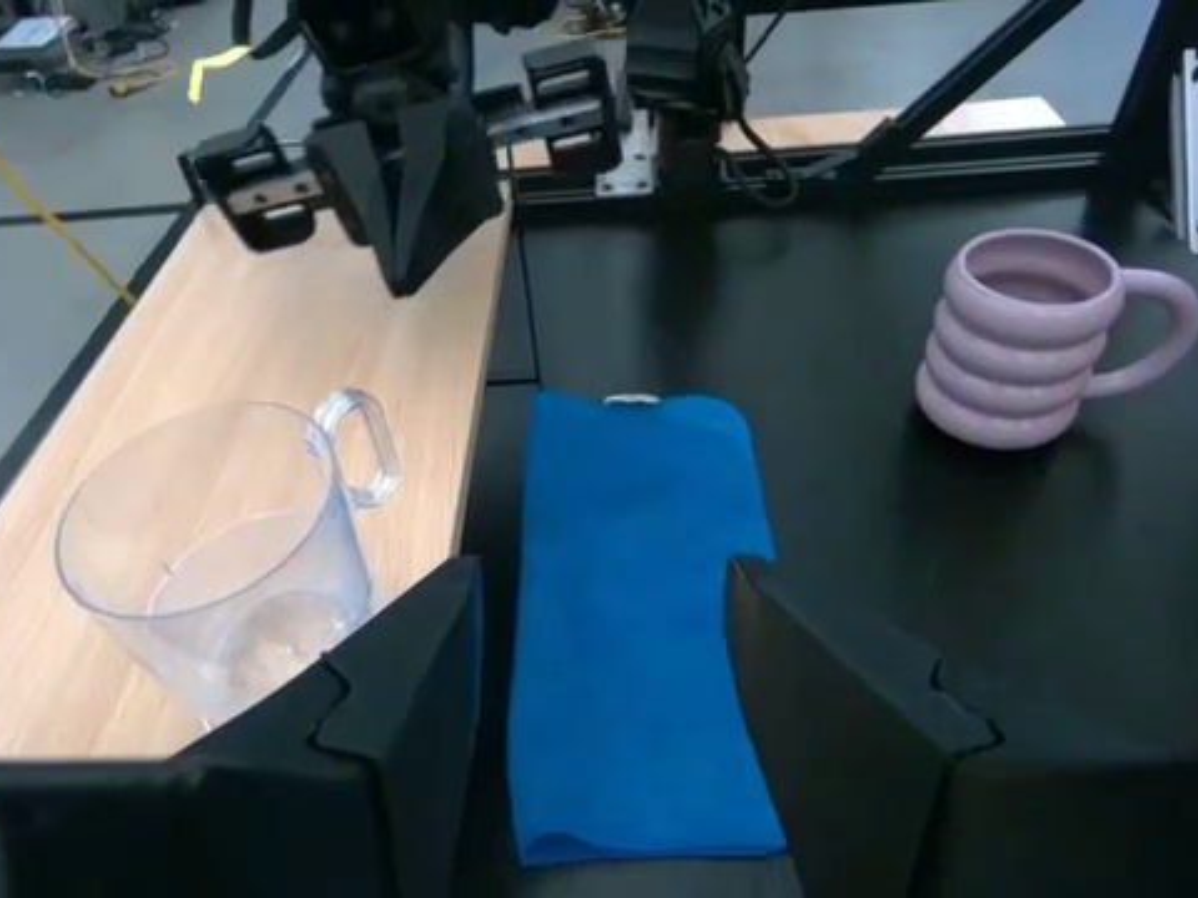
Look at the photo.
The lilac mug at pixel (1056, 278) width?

My estimate is 0.137 meters.

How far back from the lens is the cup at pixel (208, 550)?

The cup at pixel (208, 550) sits about 0.229 meters away.

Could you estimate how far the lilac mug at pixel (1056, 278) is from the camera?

0.454 meters, roughly.

